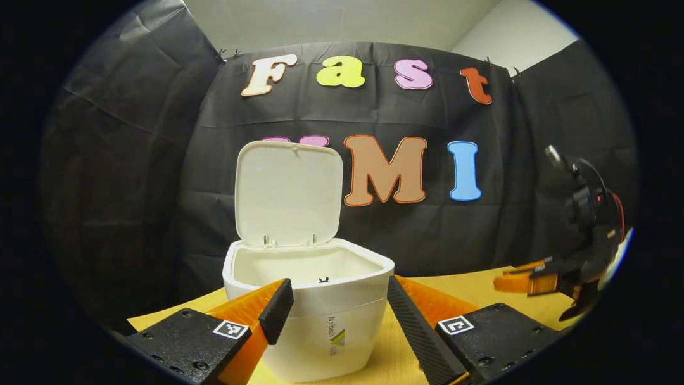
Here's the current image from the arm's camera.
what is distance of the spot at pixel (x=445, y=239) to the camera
About 0.726 meters
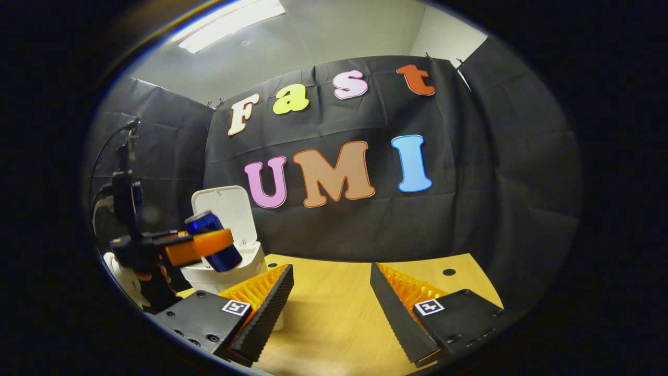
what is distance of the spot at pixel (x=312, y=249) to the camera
About 0.883 meters
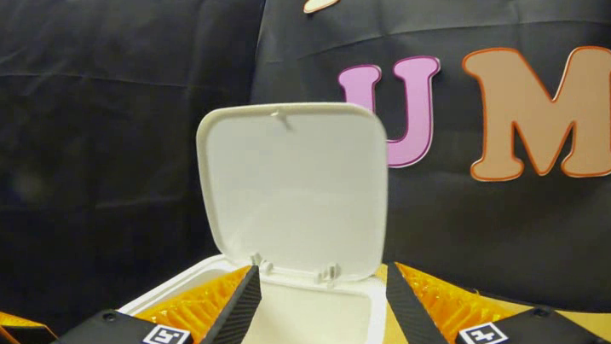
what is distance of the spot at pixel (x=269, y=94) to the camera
About 1.032 meters
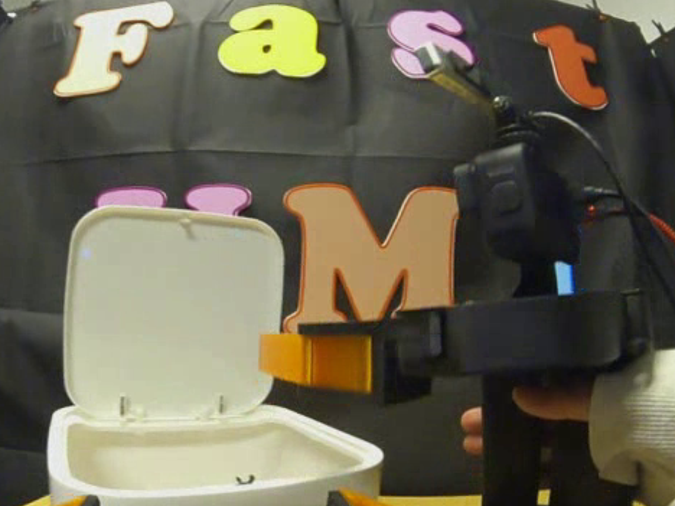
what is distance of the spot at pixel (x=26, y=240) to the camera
About 0.764 meters
